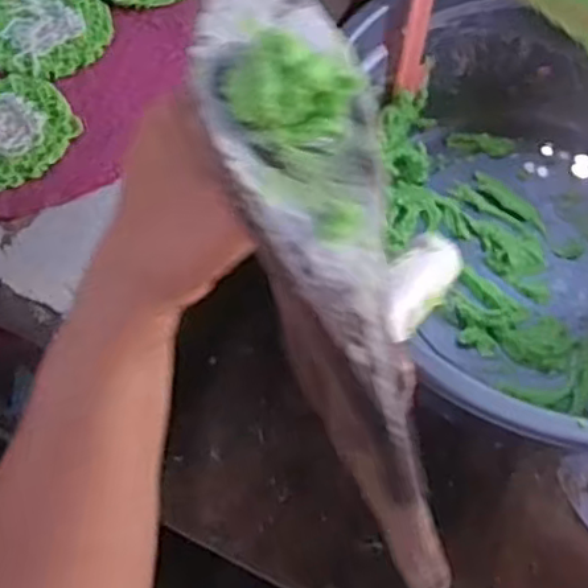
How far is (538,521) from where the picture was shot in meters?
0.642

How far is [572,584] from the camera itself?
0.626m

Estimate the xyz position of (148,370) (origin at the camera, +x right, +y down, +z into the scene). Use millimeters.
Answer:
(-55, 28, 330)

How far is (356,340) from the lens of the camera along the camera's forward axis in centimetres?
24.7

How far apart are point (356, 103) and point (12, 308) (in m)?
0.258

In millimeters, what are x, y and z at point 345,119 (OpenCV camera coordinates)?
(19, -62, 286)

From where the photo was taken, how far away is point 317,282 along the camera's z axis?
0.251 m

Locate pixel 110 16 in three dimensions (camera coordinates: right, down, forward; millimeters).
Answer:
(-122, -186, 538)

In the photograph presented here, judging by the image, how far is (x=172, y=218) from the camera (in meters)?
0.297

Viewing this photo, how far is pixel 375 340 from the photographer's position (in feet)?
0.822

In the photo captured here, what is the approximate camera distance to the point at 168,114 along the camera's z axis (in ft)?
0.980

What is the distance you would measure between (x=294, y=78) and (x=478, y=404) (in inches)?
11.64

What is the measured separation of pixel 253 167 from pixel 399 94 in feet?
1.586

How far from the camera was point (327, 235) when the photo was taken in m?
0.258

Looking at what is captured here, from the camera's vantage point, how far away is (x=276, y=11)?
29.5cm
